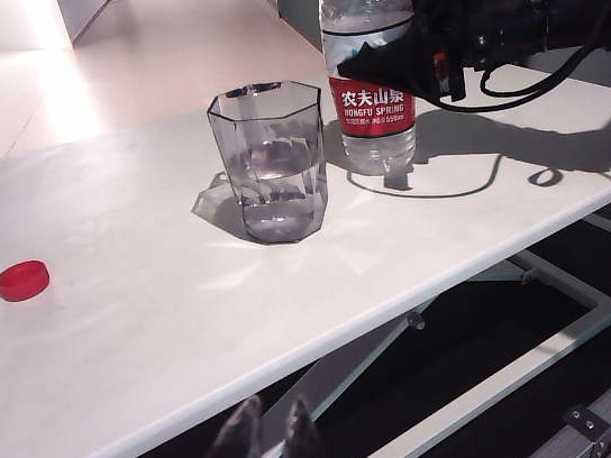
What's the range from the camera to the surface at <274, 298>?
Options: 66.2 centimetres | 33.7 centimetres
33.7 centimetres
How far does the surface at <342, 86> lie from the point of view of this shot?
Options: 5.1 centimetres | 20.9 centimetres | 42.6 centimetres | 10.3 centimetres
42.6 centimetres
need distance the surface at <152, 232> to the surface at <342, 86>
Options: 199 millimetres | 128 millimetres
199 millimetres
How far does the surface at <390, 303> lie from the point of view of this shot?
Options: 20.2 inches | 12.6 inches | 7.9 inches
12.6 inches
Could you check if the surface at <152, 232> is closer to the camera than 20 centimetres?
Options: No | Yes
No
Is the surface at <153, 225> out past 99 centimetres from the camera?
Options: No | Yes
No
